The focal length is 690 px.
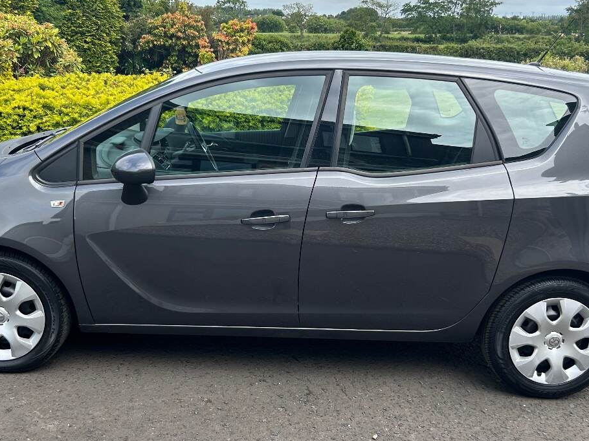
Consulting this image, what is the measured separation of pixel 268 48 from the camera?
132 feet

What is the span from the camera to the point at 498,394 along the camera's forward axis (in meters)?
3.88

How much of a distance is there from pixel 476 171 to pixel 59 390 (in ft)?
8.14

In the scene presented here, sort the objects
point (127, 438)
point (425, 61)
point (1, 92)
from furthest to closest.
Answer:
point (1, 92), point (425, 61), point (127, 438)

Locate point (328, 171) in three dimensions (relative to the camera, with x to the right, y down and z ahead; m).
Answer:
(0.18, -0.26, 3.61)

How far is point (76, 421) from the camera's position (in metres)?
3.33

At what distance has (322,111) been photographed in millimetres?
3666

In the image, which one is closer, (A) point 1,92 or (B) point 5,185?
(B) point 5,185

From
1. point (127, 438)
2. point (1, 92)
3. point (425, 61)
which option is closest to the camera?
point (127, 438)

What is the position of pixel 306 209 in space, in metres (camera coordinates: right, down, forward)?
(0.06, -0.06, 3.56)

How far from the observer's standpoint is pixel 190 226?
11.8 ft

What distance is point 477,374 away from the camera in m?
4.11

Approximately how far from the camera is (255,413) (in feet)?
11.5

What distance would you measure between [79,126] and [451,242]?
211 centimetres

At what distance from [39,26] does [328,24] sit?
51.2 m

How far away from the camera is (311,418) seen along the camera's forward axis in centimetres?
349

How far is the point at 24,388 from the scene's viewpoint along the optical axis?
3.62 metres

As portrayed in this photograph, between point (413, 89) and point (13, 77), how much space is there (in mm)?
6934

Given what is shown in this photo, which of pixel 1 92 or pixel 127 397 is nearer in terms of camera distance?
pixel 127 397

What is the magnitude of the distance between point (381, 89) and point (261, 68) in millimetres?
660

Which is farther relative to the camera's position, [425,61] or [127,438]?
[425,61]

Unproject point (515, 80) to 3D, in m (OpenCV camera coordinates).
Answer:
(1.18, -0.75, 3.73)

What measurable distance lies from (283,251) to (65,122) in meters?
4.53
